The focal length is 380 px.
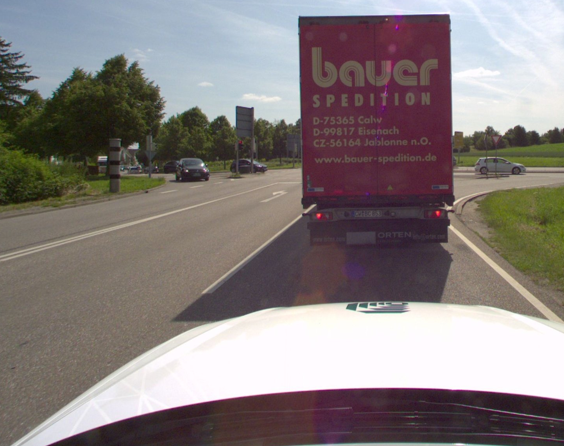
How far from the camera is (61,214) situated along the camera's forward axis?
13007 mm

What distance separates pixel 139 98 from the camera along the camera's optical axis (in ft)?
111

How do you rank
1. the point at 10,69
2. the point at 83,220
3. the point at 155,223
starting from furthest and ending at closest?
the point at 10,69
the point at 83,220
the point at 155,223

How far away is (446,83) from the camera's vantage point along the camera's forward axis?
5615mm

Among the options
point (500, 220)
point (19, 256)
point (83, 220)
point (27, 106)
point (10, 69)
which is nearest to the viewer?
point (19, 256)

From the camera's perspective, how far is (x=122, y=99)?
31485mm

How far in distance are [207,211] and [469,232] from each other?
7.75 m

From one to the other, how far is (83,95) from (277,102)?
2919 centimetres

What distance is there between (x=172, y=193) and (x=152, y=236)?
1173 cm

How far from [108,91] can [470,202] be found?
28378mm

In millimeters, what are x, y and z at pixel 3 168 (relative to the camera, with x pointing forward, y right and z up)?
(19134, -11325, 2504)

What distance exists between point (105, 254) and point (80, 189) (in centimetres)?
1586

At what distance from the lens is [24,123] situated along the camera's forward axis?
43150mm

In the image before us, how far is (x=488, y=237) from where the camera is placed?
6.84 meters

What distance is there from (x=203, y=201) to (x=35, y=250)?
25.0ft

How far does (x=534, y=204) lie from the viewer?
11.8 m

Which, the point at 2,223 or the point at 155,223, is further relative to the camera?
the point at 2,223

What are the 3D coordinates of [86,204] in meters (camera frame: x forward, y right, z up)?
(15.45, -6.58, 0.80)

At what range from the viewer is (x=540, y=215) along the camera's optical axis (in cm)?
1034

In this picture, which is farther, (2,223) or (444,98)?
(2,223)

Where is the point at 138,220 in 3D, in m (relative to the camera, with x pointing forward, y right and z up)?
(10.94, -3.47, 0.15)

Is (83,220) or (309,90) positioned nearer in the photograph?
(309,90)

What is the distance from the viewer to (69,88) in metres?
32.9
